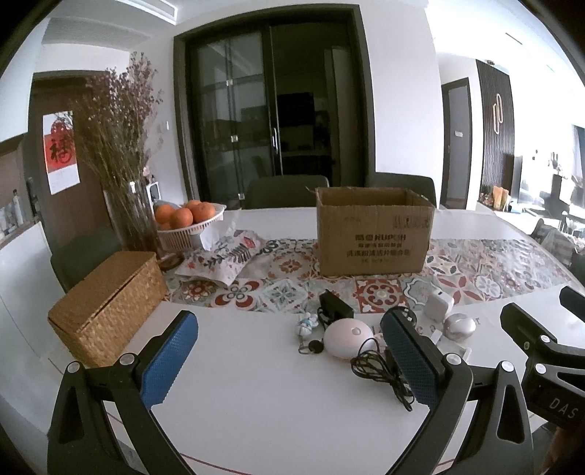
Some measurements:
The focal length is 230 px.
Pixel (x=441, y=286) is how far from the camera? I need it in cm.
38.3 centimetres.
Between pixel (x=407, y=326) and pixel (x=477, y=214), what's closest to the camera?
Pixel (x=407, y=326).
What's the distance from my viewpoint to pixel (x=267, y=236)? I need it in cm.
66.1 centimetres.
